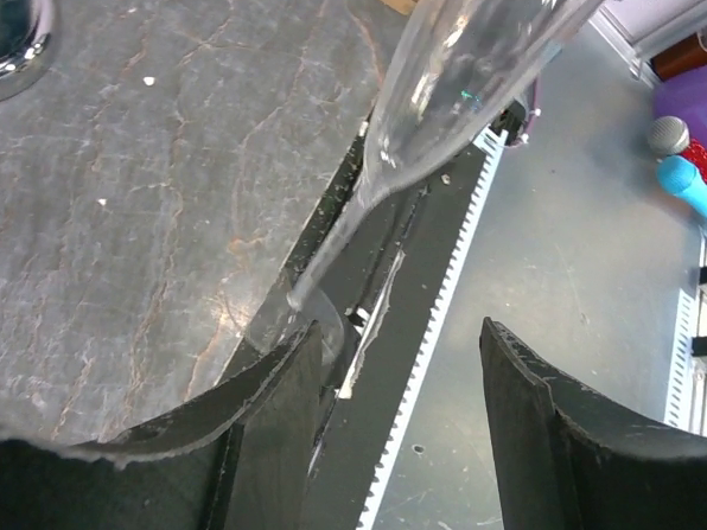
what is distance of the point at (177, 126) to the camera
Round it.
about 0.39 meters

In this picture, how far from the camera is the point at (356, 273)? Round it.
about 0.43 meters

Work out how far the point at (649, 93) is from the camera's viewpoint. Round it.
about 0.72 meters

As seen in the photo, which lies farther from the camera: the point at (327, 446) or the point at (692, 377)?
the point at (692, 377)

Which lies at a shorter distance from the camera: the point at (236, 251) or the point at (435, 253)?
the point at (236, 251)

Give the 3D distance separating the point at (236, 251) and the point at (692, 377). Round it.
about 0.59 meters

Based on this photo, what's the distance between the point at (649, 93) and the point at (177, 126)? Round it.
about 0.68 meters

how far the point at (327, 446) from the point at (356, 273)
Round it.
about 0.14 meters

